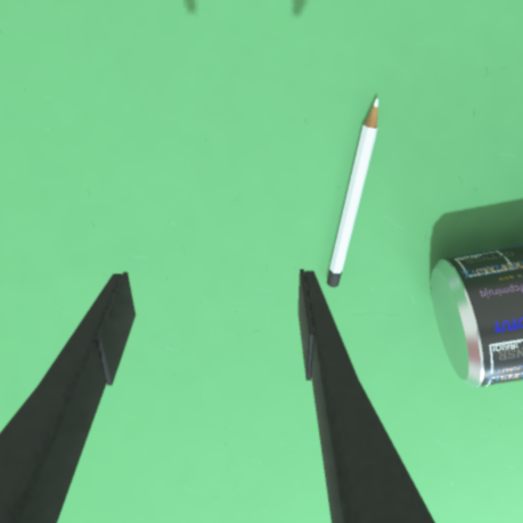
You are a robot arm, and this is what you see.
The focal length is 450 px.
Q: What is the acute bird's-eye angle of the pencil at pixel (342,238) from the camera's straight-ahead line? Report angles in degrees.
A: around 5°
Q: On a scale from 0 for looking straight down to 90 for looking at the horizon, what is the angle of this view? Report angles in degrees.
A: around 35°
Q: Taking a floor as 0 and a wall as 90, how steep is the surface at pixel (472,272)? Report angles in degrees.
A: around 85°
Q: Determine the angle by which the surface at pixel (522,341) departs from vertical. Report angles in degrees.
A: around 69°
